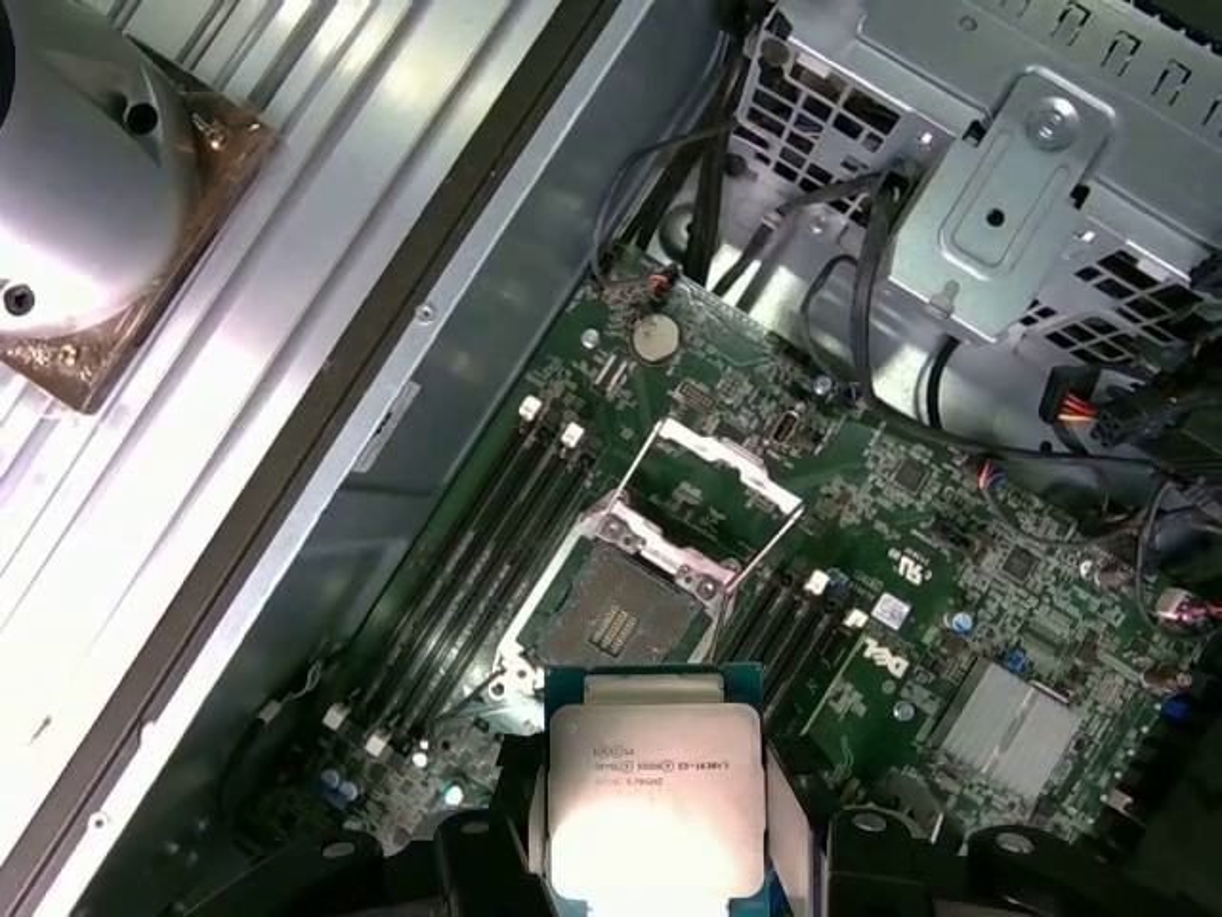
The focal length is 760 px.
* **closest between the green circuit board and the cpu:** The cpu
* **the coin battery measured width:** 2 centimeters
